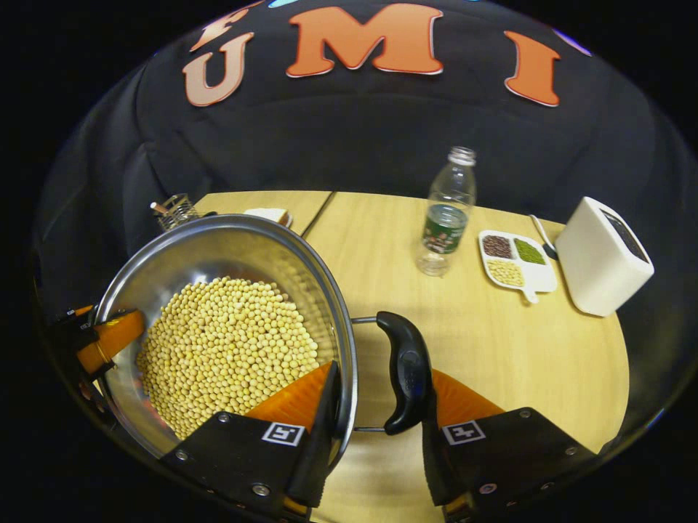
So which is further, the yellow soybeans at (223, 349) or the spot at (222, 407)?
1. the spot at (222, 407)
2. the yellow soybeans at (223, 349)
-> 2
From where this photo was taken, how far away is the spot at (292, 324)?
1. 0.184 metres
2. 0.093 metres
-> 1
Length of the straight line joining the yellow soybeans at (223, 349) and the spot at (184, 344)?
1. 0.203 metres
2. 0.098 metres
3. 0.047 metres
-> 3
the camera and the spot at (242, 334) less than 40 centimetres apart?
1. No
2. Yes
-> 2
